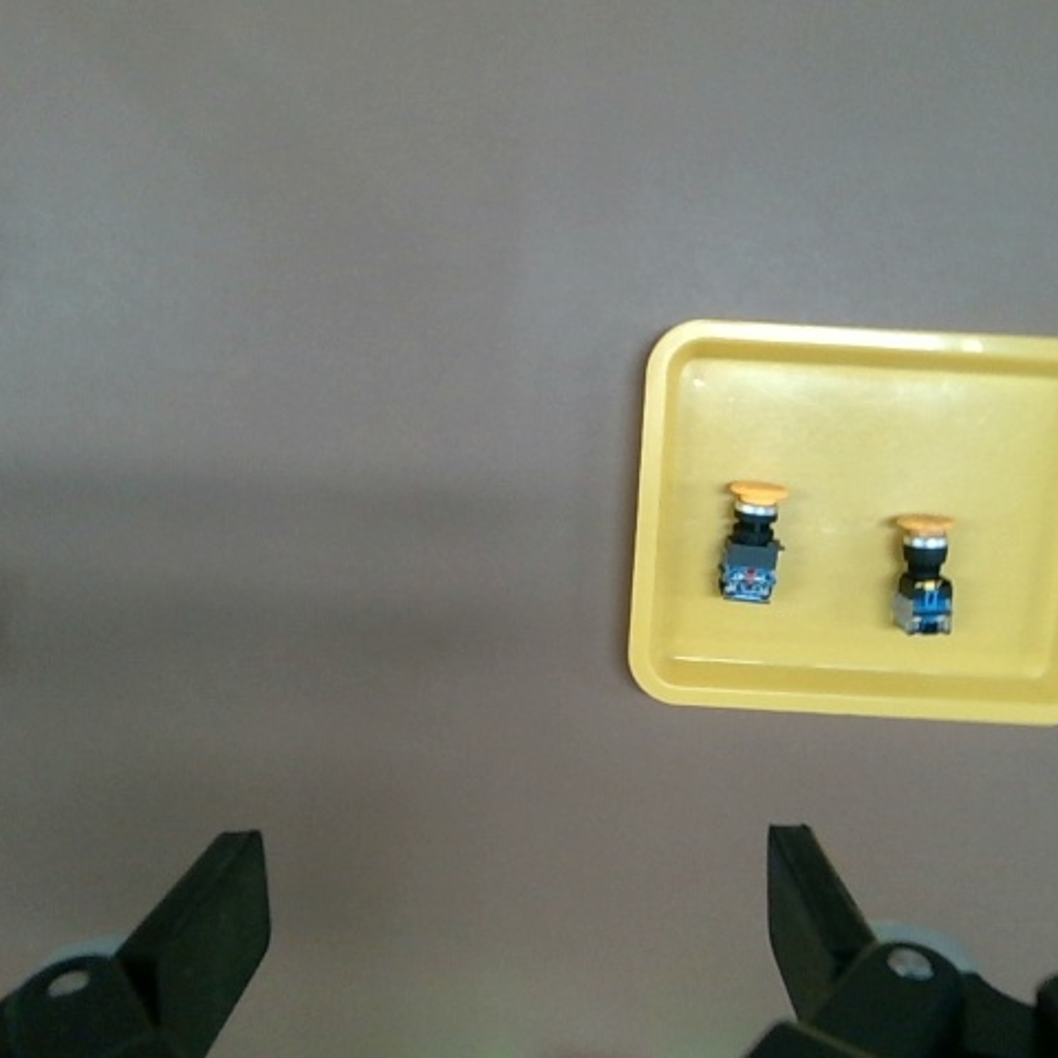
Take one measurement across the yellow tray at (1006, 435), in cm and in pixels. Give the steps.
Real size ~ 26.2 cm
Edges: (878, 715), (900, 334)
Apparent size = sqrt((900 - 878)**2 + (715 - 334)**2) = 382 px
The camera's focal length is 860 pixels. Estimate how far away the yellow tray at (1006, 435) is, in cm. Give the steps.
Depth = focal length * real size / apparent size = 860 * 26.2 / 382 = 59.0 cm
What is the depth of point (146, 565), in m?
0.62
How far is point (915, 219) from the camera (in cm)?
56.2
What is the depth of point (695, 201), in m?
0.56
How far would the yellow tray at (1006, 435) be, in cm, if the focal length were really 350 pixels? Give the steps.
Depth = focal length * real size / apparent size = 350 * 26.2 / 382 = 24.0 cm
